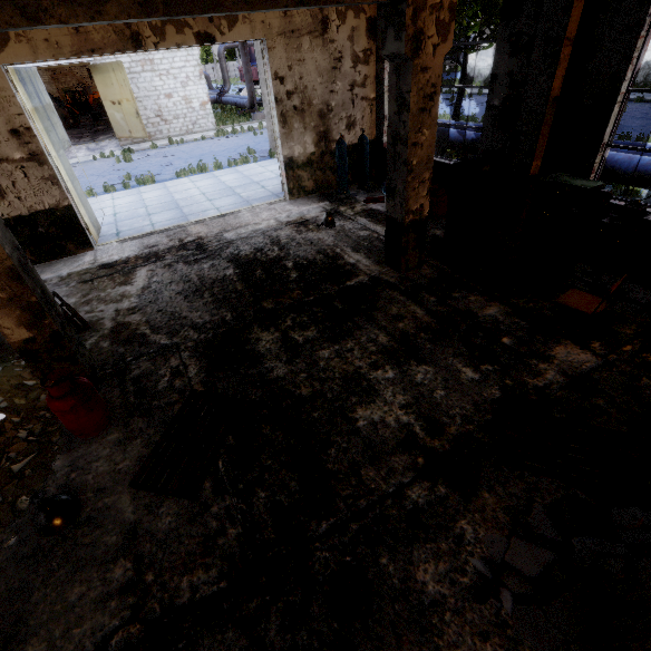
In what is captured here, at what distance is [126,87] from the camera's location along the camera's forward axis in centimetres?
2090

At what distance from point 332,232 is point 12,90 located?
714cm

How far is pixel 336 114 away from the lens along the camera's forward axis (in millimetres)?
10520

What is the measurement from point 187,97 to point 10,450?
26433 mm

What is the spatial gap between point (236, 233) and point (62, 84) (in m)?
75.0

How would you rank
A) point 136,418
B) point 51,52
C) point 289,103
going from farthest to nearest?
1. point 289,103
2. point 51,52
3. point 136,418

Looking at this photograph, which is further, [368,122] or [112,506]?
[368,122]

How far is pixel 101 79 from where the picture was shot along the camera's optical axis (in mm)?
21206

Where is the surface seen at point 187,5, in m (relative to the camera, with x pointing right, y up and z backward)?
(-1.41, 3.28, -3.71)

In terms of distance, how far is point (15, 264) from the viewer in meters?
4.01

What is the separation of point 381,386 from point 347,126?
9.14m

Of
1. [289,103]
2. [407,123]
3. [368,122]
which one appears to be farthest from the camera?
[368,122]

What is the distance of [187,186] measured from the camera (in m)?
13.9

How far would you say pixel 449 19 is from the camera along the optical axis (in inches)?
195

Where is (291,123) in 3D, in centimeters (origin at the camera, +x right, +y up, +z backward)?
(-95, 562, -1007)

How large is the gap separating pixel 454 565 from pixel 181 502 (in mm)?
2678

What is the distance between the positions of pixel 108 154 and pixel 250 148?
403 inches

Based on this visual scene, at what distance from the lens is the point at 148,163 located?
1814cm

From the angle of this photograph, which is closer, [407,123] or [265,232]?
[407,123]

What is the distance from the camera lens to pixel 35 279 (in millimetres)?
4424

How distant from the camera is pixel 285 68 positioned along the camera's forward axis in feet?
30.6

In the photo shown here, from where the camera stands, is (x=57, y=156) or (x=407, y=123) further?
(x=57, y=156)

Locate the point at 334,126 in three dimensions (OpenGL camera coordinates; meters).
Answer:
(0.27, 5.86, -10.68)
